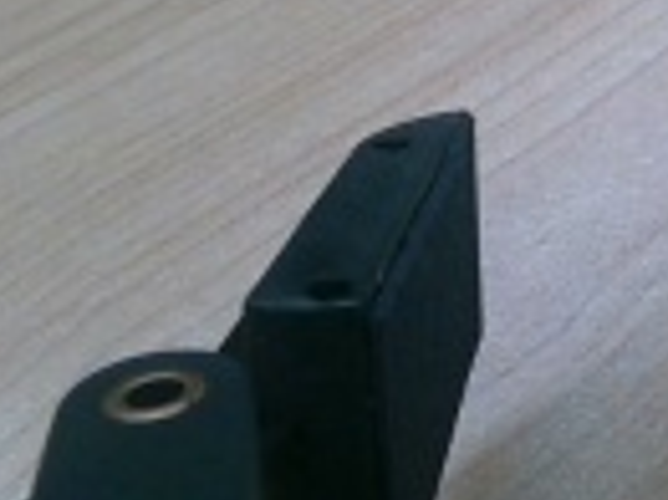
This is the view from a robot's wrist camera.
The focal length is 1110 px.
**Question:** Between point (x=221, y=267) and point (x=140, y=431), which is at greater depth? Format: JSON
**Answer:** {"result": "point (x=221, y=267)"}

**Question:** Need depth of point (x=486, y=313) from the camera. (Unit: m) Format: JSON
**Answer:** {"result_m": 0.128}

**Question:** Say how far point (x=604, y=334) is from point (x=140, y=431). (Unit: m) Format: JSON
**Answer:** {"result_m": 0.068}

